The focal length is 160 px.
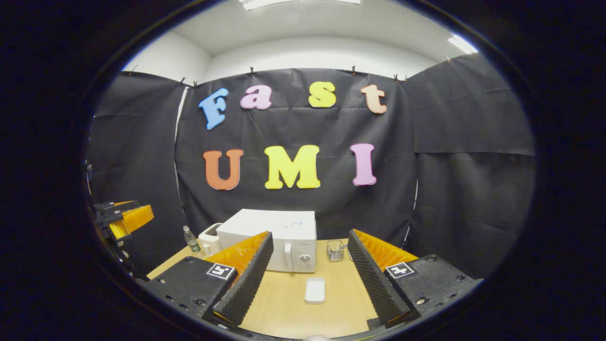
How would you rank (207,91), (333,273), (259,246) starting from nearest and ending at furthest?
1. (259,246)
2. (333,273)
3. (207,91)

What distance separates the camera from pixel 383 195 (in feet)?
3.20

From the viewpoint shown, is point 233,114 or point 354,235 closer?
point 354,235

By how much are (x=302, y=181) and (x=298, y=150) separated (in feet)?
0.77

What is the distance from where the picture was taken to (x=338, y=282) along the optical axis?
481 mm

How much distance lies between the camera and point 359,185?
975mm

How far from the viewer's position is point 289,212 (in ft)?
2.65

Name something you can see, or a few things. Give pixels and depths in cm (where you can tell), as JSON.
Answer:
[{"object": "white microwave", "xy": [277, 239], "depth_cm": 52.0}, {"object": "clear water bottle", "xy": [191, 239]}, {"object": "small white rectangular dish", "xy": [315, 290]}, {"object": "metal mesh holder", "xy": [335, 251]}, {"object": "white toaster", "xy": [209, 235], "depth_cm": 58.6}, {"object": "wooden table", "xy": [293, 303]}]

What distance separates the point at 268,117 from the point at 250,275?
1.05m

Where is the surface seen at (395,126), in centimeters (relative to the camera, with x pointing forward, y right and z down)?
(92.7, 66.7, -40.1)

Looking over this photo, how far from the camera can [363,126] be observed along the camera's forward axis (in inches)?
37.56

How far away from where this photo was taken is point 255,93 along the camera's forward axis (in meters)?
0.92

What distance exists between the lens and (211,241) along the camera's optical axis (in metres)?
0.54

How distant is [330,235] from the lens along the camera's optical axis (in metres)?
1.01

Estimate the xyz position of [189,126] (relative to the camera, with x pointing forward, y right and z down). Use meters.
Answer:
(0.887, -0.918, -0.432)

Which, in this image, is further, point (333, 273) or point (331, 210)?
point (331, 210)

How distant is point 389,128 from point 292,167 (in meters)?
0.76

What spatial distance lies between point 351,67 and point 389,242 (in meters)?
1.68
